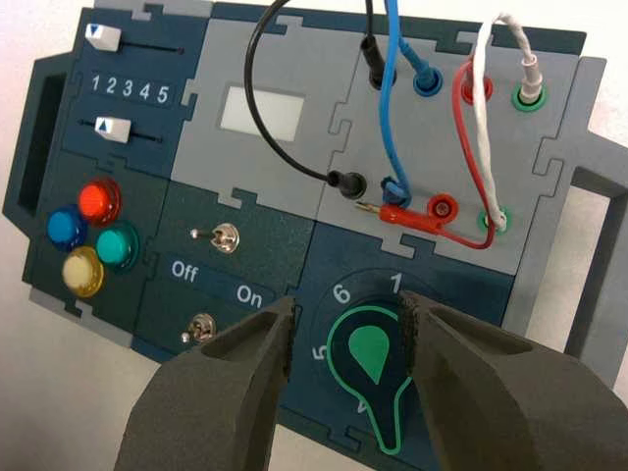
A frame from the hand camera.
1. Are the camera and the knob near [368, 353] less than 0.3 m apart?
yes
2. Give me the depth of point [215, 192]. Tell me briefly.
0.246 m or so.
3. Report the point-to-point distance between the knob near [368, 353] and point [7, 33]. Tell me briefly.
Around 0.502 m, point to point.
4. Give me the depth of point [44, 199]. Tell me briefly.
Depth: 0.300 m.
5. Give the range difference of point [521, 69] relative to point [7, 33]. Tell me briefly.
Roughly -0.250 m.
